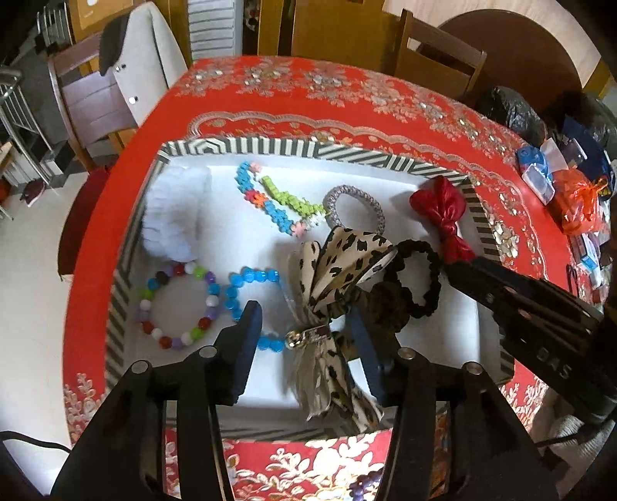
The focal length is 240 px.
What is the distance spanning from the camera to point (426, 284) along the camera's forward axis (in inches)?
7.68

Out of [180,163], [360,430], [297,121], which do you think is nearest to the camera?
[360,430]

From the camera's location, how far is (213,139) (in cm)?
18.4

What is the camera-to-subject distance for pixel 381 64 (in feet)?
2.069

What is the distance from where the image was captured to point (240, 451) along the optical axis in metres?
0.124

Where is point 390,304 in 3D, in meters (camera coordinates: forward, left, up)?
(0.165, -0.062, -0.038)

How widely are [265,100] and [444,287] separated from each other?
31.7cm

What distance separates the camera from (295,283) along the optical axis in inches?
5.96

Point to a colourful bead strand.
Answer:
(279, 197)

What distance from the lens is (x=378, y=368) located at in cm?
7.5

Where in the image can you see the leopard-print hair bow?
(343,254)

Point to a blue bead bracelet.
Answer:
(251,278)

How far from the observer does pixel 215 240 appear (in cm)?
18.4

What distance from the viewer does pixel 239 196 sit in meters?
0.203

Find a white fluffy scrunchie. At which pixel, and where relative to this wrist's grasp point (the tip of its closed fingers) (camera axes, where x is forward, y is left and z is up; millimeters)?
[177,220], offset (18, 89, 57)

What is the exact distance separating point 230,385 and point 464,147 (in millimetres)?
452

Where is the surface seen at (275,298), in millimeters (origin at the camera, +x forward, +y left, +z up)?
(173, 22, -34)

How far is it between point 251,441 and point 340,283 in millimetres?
109

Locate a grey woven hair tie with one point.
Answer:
(355,208)

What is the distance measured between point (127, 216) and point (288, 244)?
164 mm

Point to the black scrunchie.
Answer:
[417, 281]

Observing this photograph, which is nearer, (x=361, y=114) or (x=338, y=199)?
(x=338, y=199)

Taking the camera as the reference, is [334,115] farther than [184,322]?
Yes
